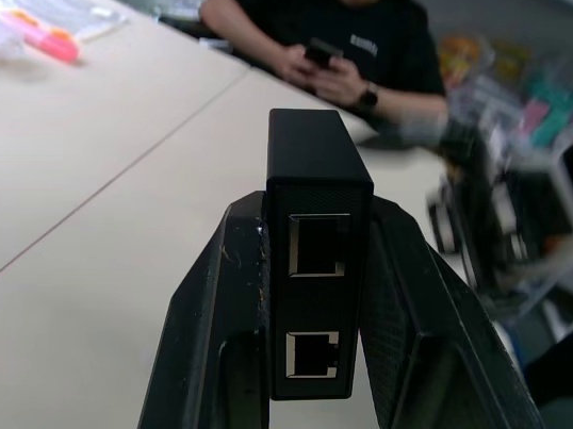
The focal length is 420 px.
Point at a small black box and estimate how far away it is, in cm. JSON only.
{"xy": [321, 186], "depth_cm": 7.7}
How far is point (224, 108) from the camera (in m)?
0.559
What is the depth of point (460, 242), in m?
0.195
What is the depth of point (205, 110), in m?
0.536
